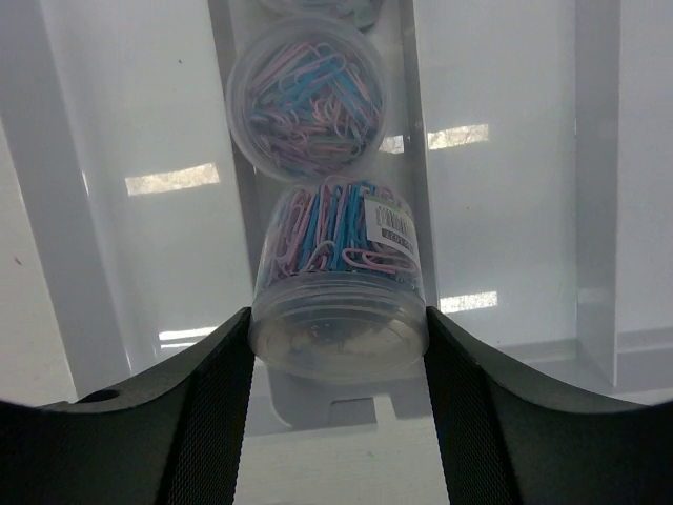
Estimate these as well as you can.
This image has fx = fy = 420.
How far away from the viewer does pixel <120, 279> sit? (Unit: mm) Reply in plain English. The z-distance from the camera to pixel <120, 279> is 214 millimetres.
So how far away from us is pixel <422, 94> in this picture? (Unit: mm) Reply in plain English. The distance from the camera to pixel <422, 94> is 195 millimetres.
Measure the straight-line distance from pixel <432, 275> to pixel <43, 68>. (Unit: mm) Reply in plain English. The Euclidean distance from pixel <432, 275> to pixel <43, 68> measures 212 millimetres.
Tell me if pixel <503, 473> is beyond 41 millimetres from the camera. Yes.
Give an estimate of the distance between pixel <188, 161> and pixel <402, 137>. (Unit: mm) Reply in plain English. A straight line from pixel <188, 161> to pixel <402, 137> would be 105 millimetres long.
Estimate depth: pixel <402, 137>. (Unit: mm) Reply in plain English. The photo places pixel <402, 137> at a depth of 199 millimetres.
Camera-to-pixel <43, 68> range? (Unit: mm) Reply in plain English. Pixel <43, 68> lies at roughly 192 millimetres from the camera.
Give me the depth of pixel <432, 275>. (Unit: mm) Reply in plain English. Relative to the camera, pixel <432, 275> sits at a depth of 212 millimetres.
